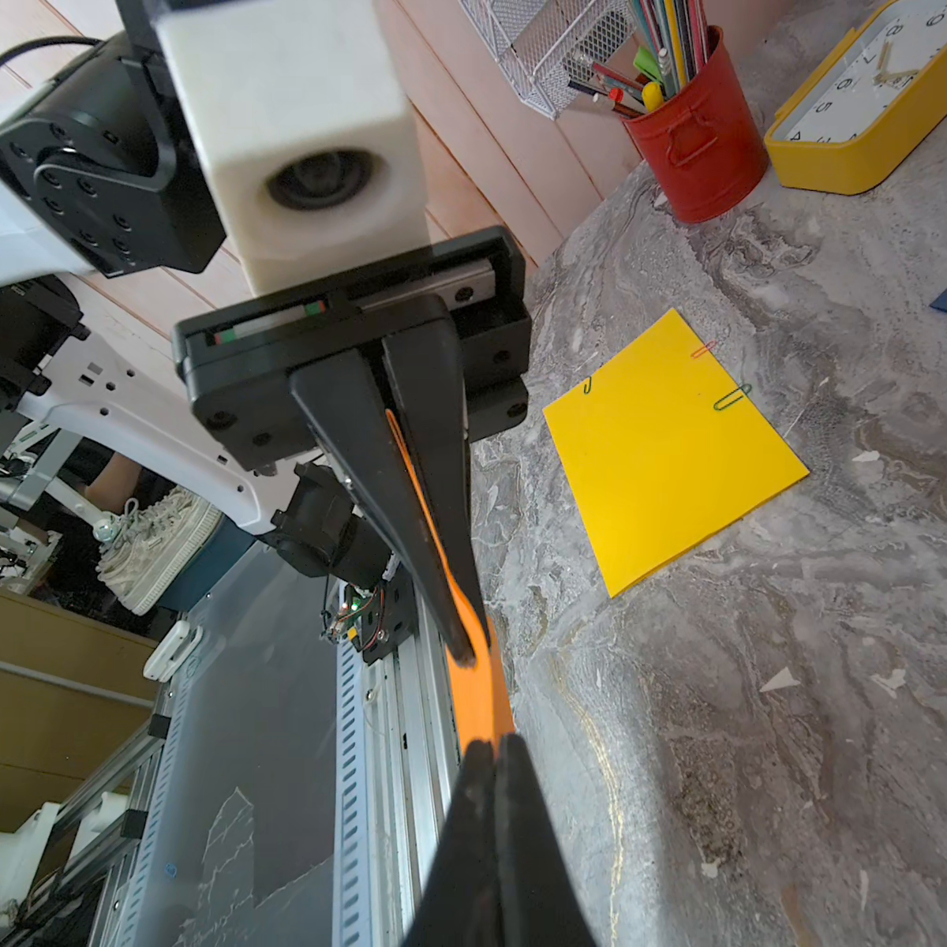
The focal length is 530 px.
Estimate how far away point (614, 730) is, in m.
0.333
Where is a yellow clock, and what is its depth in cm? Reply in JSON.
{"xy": [900, 70], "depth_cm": 38.1}
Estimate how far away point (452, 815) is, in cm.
7.4
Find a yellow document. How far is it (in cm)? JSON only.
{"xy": [674, 455], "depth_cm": 40.3}
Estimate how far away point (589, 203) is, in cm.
71.3
